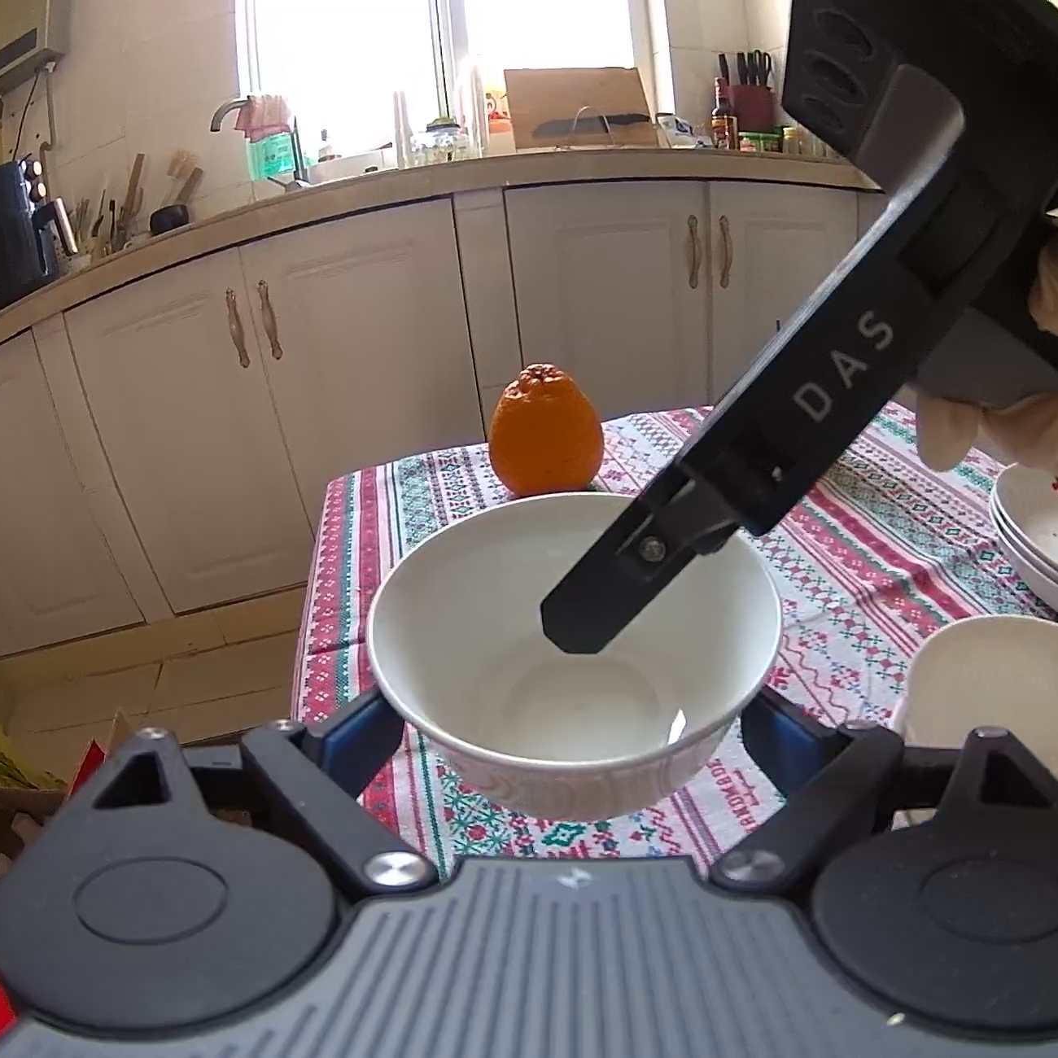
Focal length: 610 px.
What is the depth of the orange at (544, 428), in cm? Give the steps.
Real size: about 7.7 cm
Endpoints: (488, 435), (600, 422)
Apparent size = sqrt((600 - 488)^2 + (435 - 422)^2) = 113 px
Distance from the camera = focal length * real size / apparent size = 610 * 7.7 / 113 = 41.6 cm
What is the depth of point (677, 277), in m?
1.062
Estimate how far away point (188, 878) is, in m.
0.048
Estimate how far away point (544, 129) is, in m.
1.192
